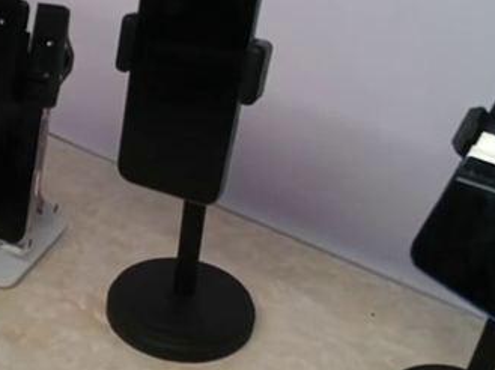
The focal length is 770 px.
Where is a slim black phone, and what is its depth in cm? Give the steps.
Position in the image: (199, 6)
Opposite edges: (131, 68), (239, 89)
Size in the image = √((239 - 131)² + (89 - 68)²) = 110 px
Real size ≈ 6.7 cm
Depth = focal length · real size / size in the image = 770 · 6.7 / 110 = 46.9 cm
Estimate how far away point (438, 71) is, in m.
0.593
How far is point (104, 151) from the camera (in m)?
0.844
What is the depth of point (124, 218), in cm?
69.9
